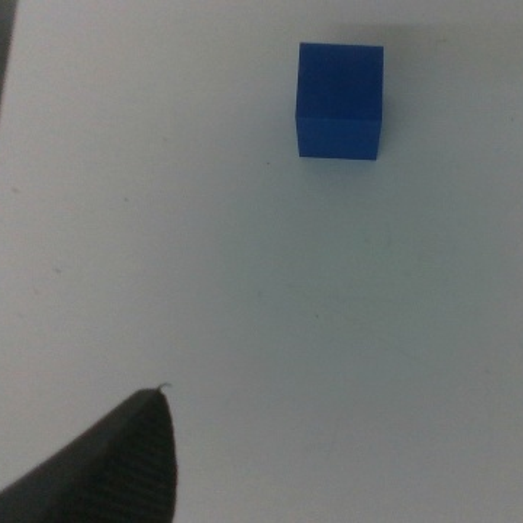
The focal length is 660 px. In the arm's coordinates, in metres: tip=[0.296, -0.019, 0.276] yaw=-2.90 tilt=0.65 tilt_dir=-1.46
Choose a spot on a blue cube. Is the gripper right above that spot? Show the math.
Blue cube: at (339, 99)
Going straight down, the gripper lands at: (320, 448)
Gap right in the image ≈ 0.011 m
Gap up in the image ≈ 0.189 m
Image right, in the arm's axes = (cos(yaw), sin(yaw)) = (cos(-2.90), sin(-2.90)) = (-0.971, -0.239)
Image up, in the arm's axes = (-sin(yaw), cos(yaw)) = (0.239, -0.971)
Move = gap right · image right + gap up · image up = 0.011 · (-0.971, -0.239) + 0.189 · (0.239, -0.971) = (0.034, -0.186) m
Target = tip + move = (0.296, -0.019) + (0.034, -0.186) = (0.330, -0.205) m
Length of the move = √(0.034² + (-0.186)²) = 0.189 m
Lined up (within 0.02 m)? 0.189 ≥ 0.02, so no
